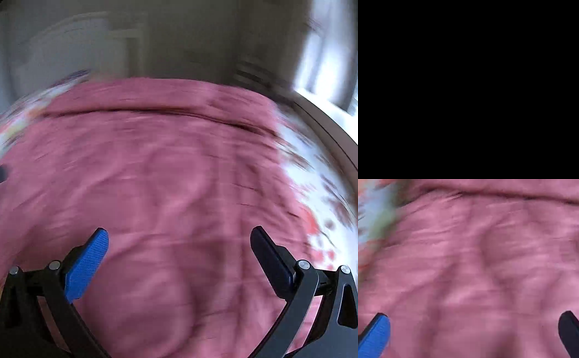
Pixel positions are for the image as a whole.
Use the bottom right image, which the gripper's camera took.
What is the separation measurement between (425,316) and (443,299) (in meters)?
0.019

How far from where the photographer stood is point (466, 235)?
0.196 meters

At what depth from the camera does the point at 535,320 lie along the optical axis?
140 millimetres

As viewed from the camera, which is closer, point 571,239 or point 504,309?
point 504,309

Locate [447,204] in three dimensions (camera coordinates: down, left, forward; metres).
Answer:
(-0.073, 0.024, 0.224)

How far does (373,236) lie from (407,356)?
157 mm

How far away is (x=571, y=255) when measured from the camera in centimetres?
18.8

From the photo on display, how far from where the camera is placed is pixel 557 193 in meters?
0.246

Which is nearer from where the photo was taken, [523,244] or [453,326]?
[453,326]

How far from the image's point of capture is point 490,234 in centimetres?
19.9

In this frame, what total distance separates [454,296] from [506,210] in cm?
12.9

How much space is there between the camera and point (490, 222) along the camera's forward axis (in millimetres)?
211

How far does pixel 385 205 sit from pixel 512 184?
181mm

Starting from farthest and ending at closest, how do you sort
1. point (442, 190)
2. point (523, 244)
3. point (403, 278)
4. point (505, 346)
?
point (442, 190) → point (523, 244) → point (403, 278) → point (505, 346)

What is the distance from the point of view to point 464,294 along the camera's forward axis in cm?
15.3

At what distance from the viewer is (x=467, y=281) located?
16.1cm

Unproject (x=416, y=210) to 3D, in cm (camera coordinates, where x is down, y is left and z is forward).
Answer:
(-6.3, 5.6, 21.0)
